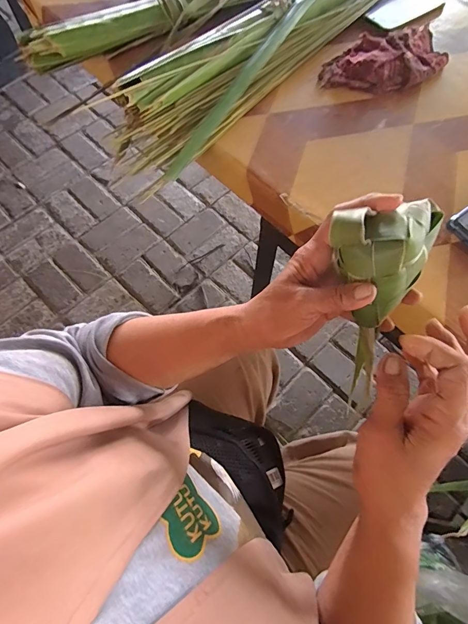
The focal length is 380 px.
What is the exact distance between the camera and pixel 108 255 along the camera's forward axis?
51.34 inches

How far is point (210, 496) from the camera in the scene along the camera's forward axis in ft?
1.118

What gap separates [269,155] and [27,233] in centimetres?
114.6

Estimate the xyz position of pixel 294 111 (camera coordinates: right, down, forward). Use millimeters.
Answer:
(91, -302, 565)

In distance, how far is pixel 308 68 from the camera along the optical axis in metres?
0.604

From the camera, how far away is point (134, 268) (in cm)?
128.9

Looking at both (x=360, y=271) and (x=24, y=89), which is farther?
(x=24, y=89)

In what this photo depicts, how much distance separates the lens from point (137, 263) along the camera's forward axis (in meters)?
1.295

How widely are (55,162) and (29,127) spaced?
0.223m

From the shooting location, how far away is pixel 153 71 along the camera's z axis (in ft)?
1.705

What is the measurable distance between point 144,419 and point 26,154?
5.290 feet

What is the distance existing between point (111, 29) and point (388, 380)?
65.2 centimetres

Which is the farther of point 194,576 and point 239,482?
point 239,482

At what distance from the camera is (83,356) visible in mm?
353

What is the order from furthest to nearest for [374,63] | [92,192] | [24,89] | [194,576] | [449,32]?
[24,89]
[92,192]
[449,32]
[374,63]
[194,576]

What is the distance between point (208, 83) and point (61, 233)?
98.0cm

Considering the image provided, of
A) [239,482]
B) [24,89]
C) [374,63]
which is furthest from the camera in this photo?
[24,89]

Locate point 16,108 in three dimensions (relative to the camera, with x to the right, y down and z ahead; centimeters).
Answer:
(-92.1, -86.2, 158.9)

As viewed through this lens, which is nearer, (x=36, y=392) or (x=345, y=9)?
(x=36, y=392)

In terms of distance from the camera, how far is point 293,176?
20.09 inches

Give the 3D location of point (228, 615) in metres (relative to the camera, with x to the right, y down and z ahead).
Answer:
(-0.004, 0.190, 0.235)

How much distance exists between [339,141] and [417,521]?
482mm

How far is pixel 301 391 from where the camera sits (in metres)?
1.102
